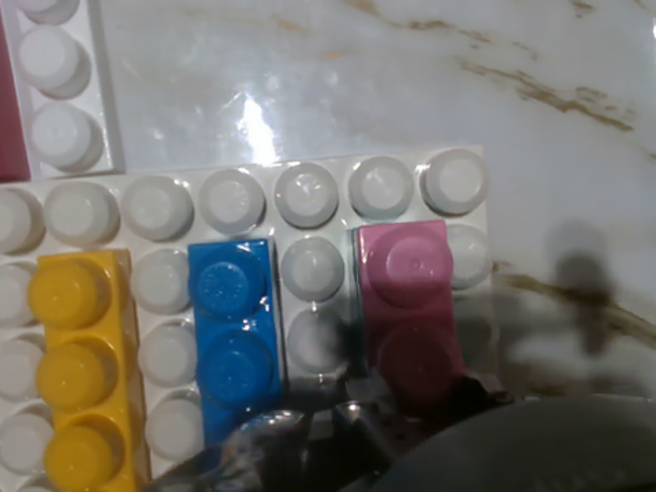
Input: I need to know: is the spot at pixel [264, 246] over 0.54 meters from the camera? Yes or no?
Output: No
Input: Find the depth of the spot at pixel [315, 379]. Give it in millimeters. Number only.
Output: 227
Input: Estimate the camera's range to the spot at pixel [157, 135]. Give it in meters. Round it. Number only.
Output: 0.29
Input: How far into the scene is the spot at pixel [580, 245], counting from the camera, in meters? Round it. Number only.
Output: 0.31
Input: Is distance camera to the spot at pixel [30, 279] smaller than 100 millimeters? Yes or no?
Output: No
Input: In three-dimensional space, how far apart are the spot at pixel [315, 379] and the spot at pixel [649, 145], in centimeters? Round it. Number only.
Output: 20
